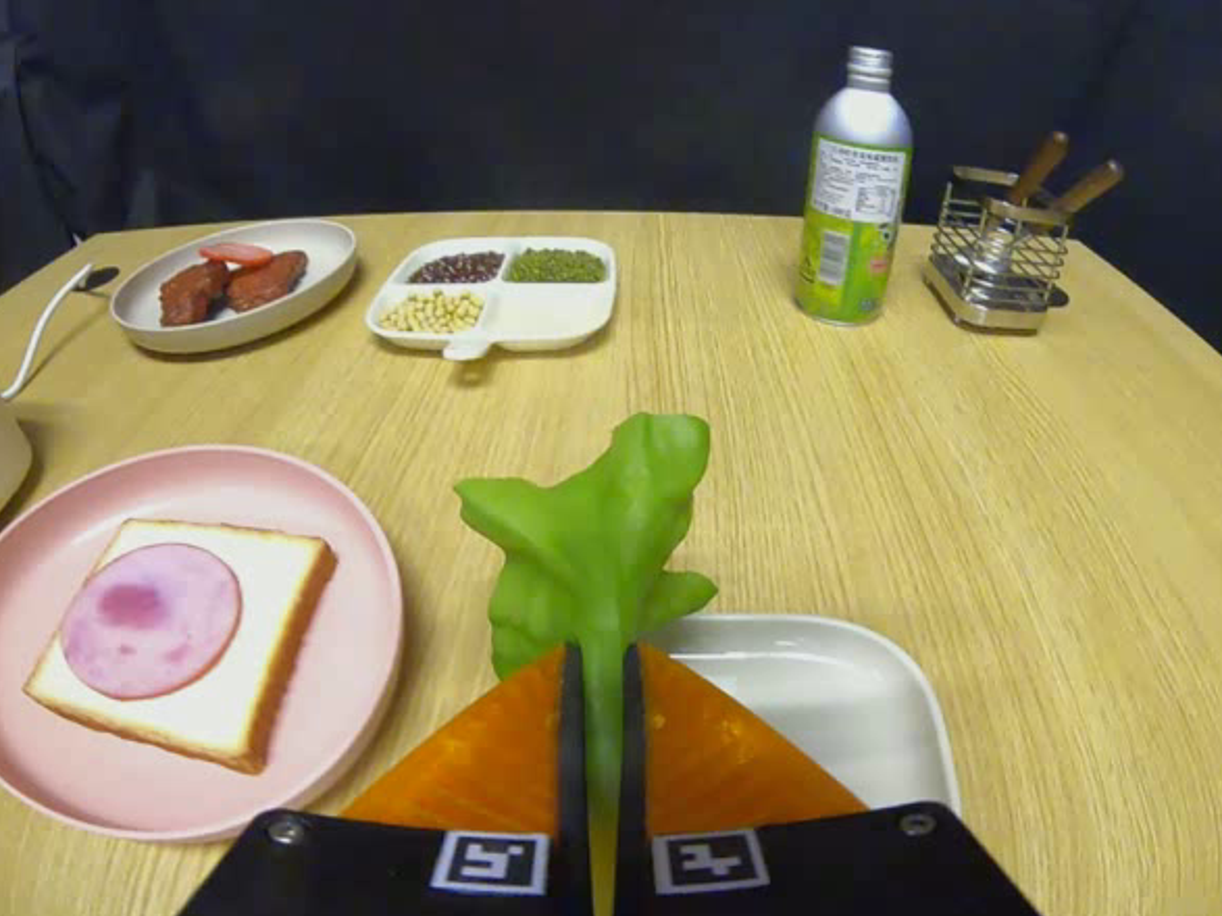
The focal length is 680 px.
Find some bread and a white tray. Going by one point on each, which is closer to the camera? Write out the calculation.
Bread: at (202, 719), depth ≈ 16.4 cm
White tray: at (536, 319), depth ≈ 45.0 cm
Comparison: 16.4 < 45.0
Closer to the camera: bread
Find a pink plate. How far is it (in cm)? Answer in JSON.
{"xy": [119, 787], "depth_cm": 14.1}
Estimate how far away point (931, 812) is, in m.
0.064
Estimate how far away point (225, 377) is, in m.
0.401
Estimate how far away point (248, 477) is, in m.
0.277
